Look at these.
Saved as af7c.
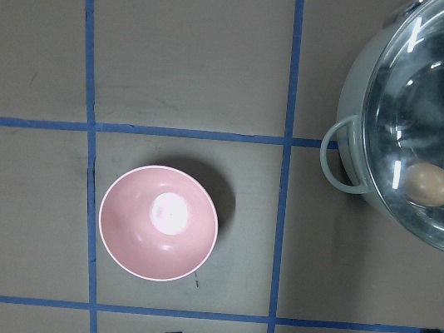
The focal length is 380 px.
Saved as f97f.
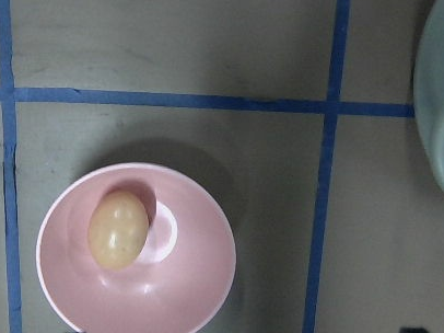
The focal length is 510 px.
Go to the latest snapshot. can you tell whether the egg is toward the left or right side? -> Left.
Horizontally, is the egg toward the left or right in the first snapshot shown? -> Right.
